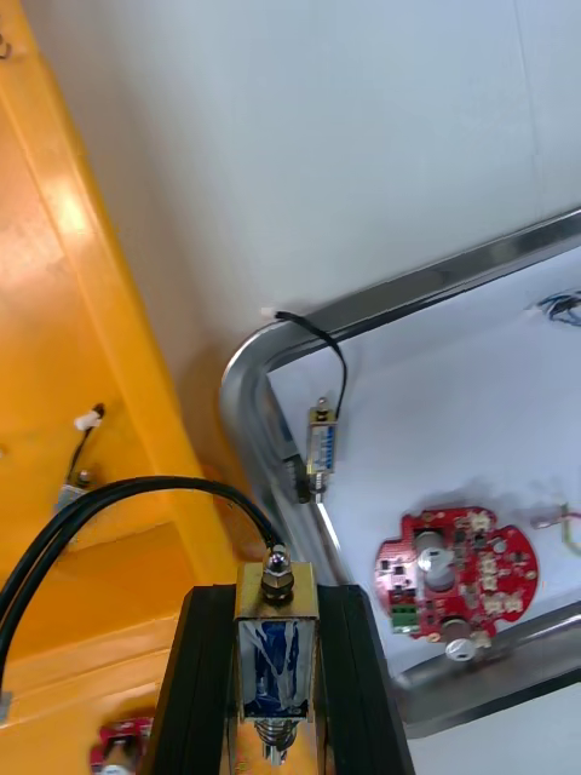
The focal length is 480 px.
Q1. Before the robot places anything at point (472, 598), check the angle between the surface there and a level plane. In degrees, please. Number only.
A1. 13

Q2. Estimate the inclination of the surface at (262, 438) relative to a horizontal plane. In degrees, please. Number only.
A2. 59

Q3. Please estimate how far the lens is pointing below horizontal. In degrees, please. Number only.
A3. 73

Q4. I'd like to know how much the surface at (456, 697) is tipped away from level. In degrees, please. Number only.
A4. 75

